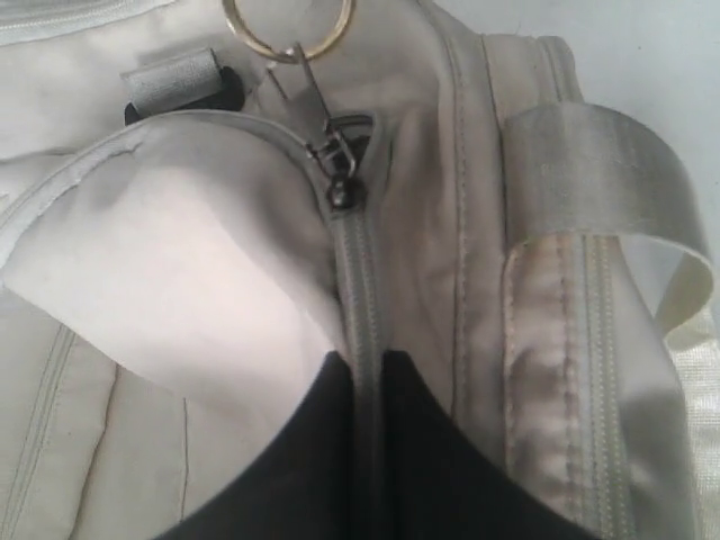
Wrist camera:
Depth ordering question: the surface at x=404, y=370 in front of the surface at x=25, y=325 relative to the camera? Yes or no? -> yes
